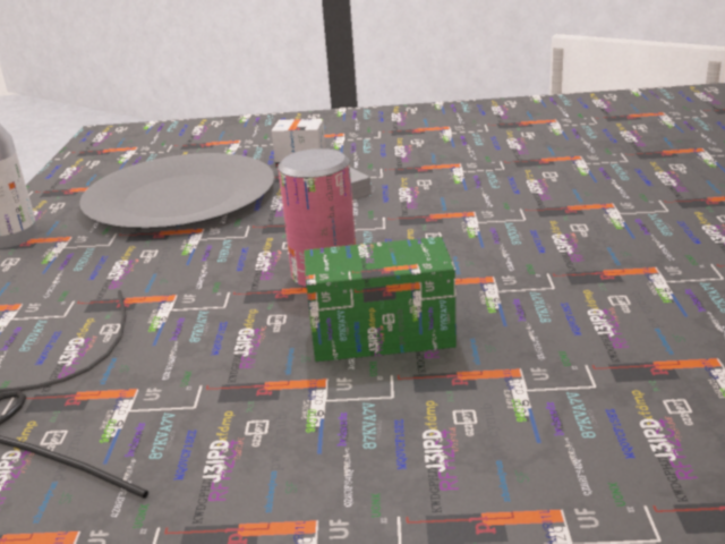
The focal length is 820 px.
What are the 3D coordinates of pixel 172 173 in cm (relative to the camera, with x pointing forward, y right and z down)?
(107.9, -25.1, -13.0)

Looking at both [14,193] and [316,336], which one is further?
[14,193]

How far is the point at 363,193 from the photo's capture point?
978 millimetres

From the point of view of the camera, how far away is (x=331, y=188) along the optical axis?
0.735 m

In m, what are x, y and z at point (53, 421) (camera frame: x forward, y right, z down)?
(0.629, -0.239, 0.115)

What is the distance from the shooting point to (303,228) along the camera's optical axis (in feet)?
2.467

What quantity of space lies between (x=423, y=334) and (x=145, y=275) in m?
0.321

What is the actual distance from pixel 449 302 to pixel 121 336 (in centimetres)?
29.5

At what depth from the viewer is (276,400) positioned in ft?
2.078

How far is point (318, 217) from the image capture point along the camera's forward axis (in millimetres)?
744

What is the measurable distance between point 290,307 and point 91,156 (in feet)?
1.877

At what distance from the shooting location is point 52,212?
1.005 m

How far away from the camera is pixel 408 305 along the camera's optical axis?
2.159 ft

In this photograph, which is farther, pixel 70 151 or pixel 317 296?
pixel 70 151

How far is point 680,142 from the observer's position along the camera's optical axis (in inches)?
42.17

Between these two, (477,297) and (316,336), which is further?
(477,297)

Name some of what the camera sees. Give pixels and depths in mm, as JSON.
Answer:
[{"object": "plate", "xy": [177, 189], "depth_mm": 1033}, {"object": "box", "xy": [381, 298], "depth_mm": 653}]

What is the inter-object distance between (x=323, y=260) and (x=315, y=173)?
9.3cm
